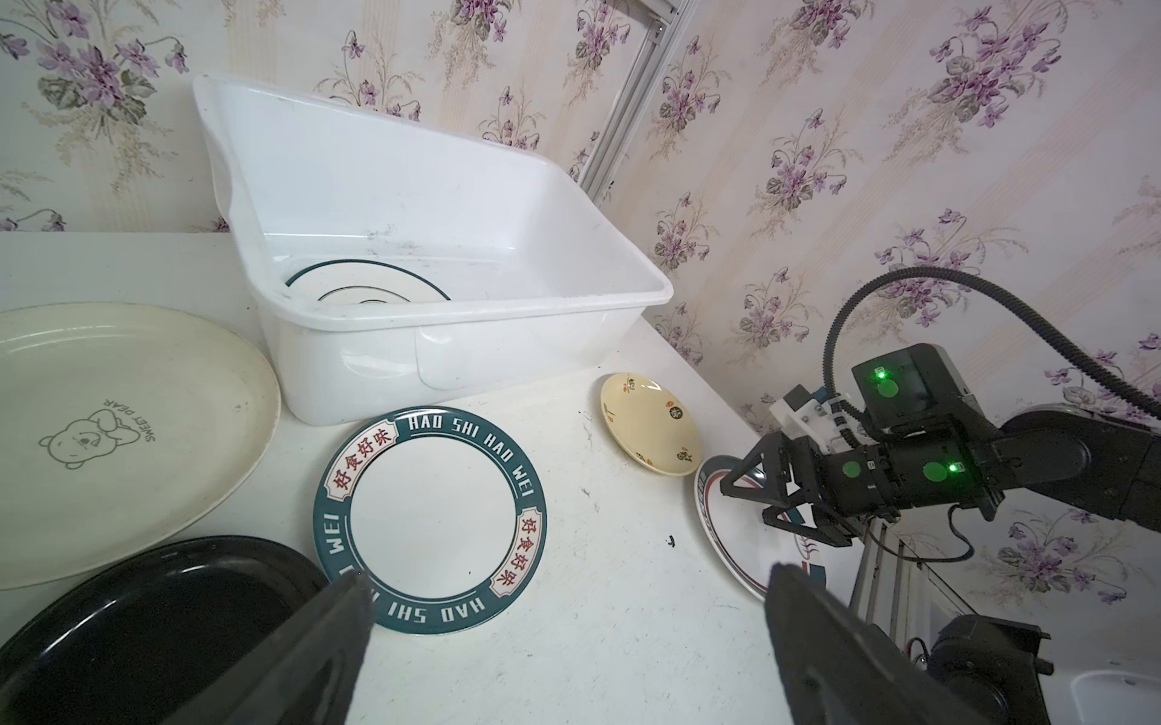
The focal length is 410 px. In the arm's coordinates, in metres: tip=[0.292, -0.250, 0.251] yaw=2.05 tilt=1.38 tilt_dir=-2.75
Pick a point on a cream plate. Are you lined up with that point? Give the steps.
Cream plate: pixel (94, 426)
Going straight down, the gripper lands: below the picture
Offset right in the picture ≈ -0.247 m
Offset up in the picture ≈ 0.150 m
Picture right, in the arm's axes = (cos(yaw), sin(yaw)) = (cos(2.05), sin(2.05)) = (-0.461, 0.887)
Picture up, in the arm's axes = (-sin(yaw), cos(yaw)) = (-0.887, -0.461)
Move = offset right × picture right + offset up × picture up = -0.247 × (-0.461, 0.887) + 0.150 × (-0.887, -0.461) = (-0.019, -0.288) m
Target = tip + move = (0.292, -0.250) + (-0.019, -0.288) = (0.273, -0.538) m
Length of the move = √((-0.019)² + (-0.288)²) = 0.289 m
Lined up (within 0.02 m)? 0.289 ≥ 0.02, so no
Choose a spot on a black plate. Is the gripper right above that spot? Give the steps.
Black plate: pixel (144, 621)
Going straight down, the gripper lands: below the picture
Offset right in the picture ≈ -0.152 m
Offset up in the picture ≈ 0.051 m
Picture right, in the arm's axes = (cos(yaw), sin(yaw)) = (cos(2.05), sin(2.05)) = (-0.461, 0.887)
Picture up, in the arm's axes = (-sin(yaw), cos(yaw)) = (-0.887, -0.461)
Move = offset right × picture right + offset up × picture up = -0.152 × (-0.461, 0.887) + 0.051 × (-0.887, -0.461) = (0.025, -0.158) m
Target = tip + move = (0.292, -0.250) + (0.025, -0.158) = (0.317, -0.408) m
Length of the move = √(0.025² + (-0.158)²) = 0.160 m
Lined up (within 0.02 m)? 0.160 ≥ 0.02, so no
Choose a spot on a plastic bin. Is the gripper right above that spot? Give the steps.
Plastic bin: pixel (351, 358)
Going straight down, the gripper lands: below the picture
Offset right in the picture ≈ -0.105 m
Offset up in the picture ≈ 0.184 m
Picture right, in the arm's axes = (cos(yaw), sin(yaw)) = (cos(2.05), sin(2.05)) = (-0.461, 0.887)
Picture up, in the arm's axes = (-sin(yaw), cos(yaw)) = (-0.887, -0.461)
Move = offset right × picture right + offset up × picture up = -0.105 × (-0.461, 0.887) + 0.184 × (-0.887, -0.461) = (-0.115, -0.178) m
Target = tip + move = (0.292, -0.250) + (-0.115, -0.178) = (0.177, -0.428) m
Length of the move = √((-0.115)² + (-0.178)²) = 0.212 m
Lined up (within 0.02 m)? 0.212 ≥ 0.02, so no
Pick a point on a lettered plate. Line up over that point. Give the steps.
Lettered plate: pixel (430, 521)
Going straight down, the gripper lands: below the picture
Offset right in the picture ≈ -0.018 m
Offset up in the picture ≈ 0.140 m
Picture right, in the arm's axes = (cos(yaw), sin(yaw)) = (cos(2.05), sin(2.05)) = (-0.461, 0.887)
Picture up, in the arm's axes = (-sin(yaw), cos(yaw)) = (-0.887, -0.461)
Move = offset right × picture right + offset up × picture up = -0.018 × (-0.461, 0.887) + 0.140 × (-0.887, -0.461) = (-0.116, -0.081) m
Target = tip + move = (0.292, -0.250) + (-0.116, -0.081) = (0.176, -0.331) m
Length of the move = √((-0.116)² + (-0.081)²) = 0.141 m
Lined up before the move (within 0.02 m)? 0.141 ≥ 0.02, so no
